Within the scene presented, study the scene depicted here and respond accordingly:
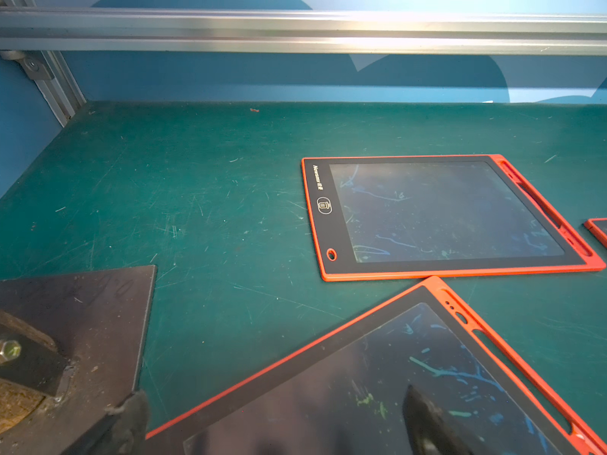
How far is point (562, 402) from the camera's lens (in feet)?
0.496

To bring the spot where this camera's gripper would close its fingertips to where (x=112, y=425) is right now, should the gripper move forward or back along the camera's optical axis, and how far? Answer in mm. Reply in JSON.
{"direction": "back", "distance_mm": 27}

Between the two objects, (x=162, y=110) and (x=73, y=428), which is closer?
(x=73, y=428)

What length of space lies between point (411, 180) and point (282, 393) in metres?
0.219

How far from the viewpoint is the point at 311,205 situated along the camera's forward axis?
233mm

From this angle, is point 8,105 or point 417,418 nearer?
point 417,418

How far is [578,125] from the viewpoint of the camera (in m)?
0.377

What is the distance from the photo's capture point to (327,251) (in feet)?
0.661

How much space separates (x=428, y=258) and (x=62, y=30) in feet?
1.346

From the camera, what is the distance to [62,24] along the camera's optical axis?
0.251m

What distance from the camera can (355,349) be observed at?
15.6 cm

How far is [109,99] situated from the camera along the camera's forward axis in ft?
1.110

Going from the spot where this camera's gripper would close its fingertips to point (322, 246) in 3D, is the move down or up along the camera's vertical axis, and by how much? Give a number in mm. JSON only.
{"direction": "up", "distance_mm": 43}

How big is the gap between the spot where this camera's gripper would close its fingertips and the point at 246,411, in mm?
54

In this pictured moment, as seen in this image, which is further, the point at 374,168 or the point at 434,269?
the point at 374,168

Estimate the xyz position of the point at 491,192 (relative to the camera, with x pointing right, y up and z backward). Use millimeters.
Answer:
(175, 29, -266)

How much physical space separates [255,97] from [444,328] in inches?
13.62

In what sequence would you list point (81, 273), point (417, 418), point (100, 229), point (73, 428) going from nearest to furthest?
point (417, 418) < point (73, 428) < point (81, 273) < point (100, 229)

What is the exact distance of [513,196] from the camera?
267 millimetres

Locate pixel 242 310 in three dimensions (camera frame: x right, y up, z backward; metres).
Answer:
(-0.042, -0.053, -0.165)

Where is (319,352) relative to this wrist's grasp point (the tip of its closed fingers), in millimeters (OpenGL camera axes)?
(20, -14, -62)

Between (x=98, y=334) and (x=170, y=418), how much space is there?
0.231ft

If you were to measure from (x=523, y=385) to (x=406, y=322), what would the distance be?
6.8cm

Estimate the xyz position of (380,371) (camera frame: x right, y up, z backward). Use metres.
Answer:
(0.044, -0.078, -0.149)

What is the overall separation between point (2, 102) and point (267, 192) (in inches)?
12.20

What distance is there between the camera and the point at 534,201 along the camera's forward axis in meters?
0.263

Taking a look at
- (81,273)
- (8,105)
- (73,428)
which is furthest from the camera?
(8,105)
